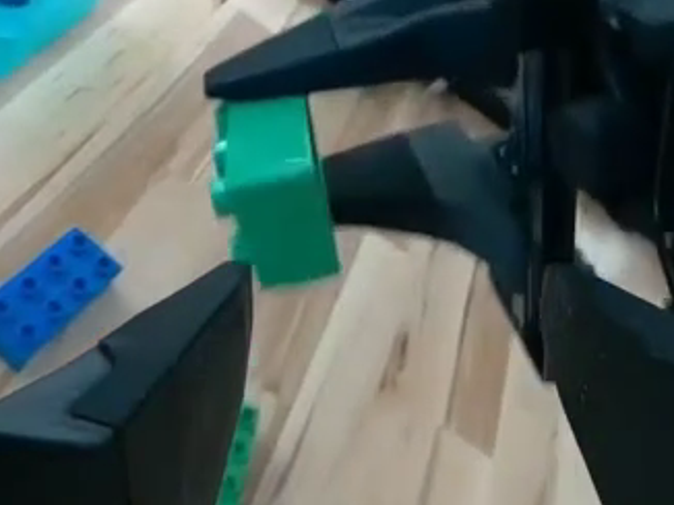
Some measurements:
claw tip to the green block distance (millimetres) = 41
